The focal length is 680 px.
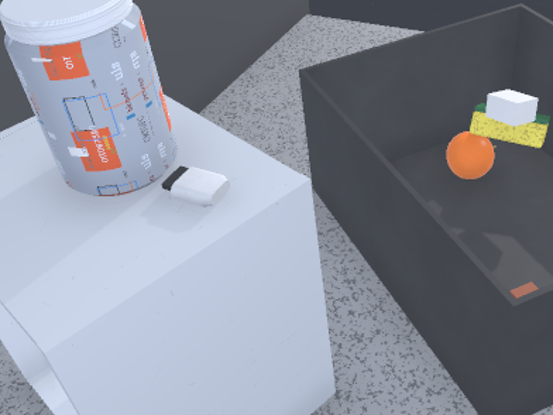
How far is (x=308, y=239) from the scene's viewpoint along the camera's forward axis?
19.77 inches

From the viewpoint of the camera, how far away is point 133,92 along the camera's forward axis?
1.459 feet

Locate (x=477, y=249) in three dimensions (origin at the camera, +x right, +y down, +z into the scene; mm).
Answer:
(227, 47, 753)

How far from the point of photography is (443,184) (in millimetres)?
847

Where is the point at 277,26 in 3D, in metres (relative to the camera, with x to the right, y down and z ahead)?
(0.002, -0.312, 1.191)

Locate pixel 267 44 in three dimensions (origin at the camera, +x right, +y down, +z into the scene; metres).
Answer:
(-0.015, -0.278, 1.177)

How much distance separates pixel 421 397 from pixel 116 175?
0.348 meters

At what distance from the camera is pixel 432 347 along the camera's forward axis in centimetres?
65.5

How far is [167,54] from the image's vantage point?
3.136 feet

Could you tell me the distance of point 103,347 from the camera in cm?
41.1

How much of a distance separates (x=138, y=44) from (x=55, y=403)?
0.387m

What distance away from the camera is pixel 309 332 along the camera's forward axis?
559mm

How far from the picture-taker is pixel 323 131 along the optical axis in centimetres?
75.8

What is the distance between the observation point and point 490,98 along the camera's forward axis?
0.758 m

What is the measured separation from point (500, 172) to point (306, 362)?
16.35 inches
